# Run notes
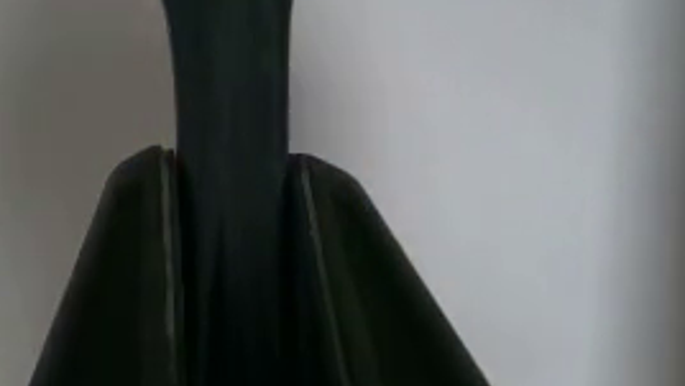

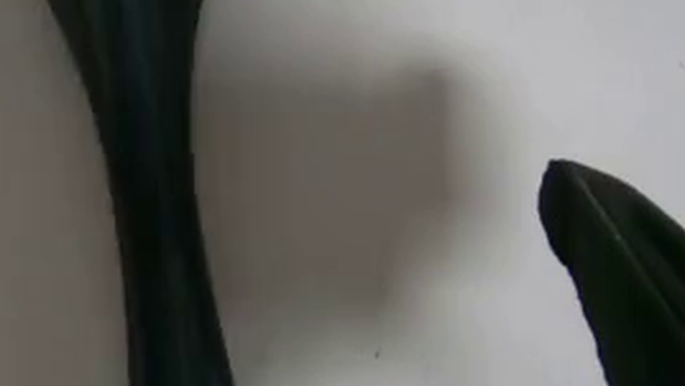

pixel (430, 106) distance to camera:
18 cm
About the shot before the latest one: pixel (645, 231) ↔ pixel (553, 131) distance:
4 cm
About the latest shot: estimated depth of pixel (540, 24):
19 cm
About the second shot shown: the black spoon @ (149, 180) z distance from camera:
15 cm
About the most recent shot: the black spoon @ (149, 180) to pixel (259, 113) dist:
3 cm
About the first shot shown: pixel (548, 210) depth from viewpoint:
27 cm
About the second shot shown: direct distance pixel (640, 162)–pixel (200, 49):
9 cm
